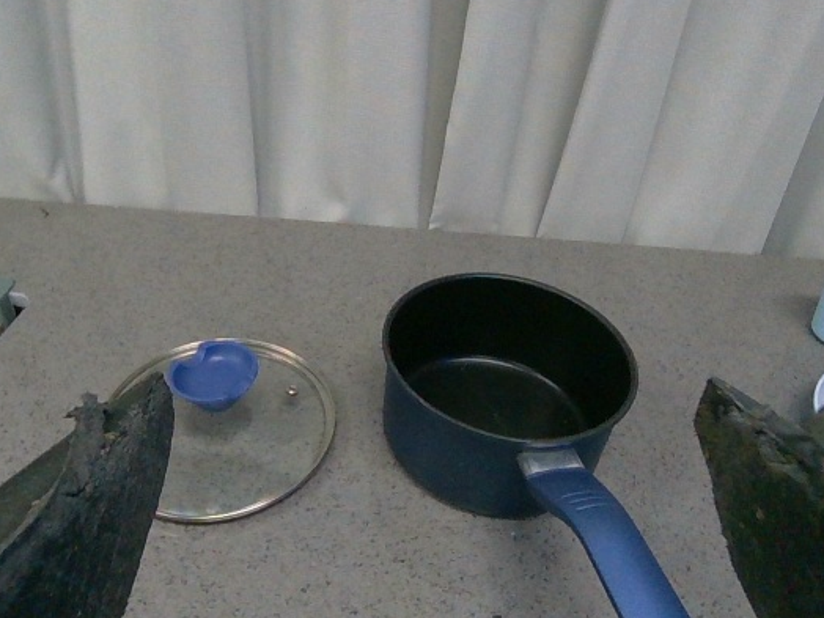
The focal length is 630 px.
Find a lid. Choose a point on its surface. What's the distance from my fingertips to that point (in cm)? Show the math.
Where the fingertips would meet: at (427, 414), depth ~ 10.2 cm
Lid: at (244, 452), depth ~ 43.9 cm
Ahead = object depth - fingertip depth = 43.9 - 10.2 = 33.7 cm
Right of the fingertips ~ -9.8 cm
Down from the fingertips ~ 9.8 cm
Distance = sqrt(ahead**2 + right**2 + down**2) = sqrt(33.7**2 + (-9.8)**2 + 9.8**2) = 36.4 cm
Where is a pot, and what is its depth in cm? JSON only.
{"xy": [510, 378], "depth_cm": 51.3}
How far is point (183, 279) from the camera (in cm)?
61.4
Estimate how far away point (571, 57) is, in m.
0.618
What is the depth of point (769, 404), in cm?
51.6
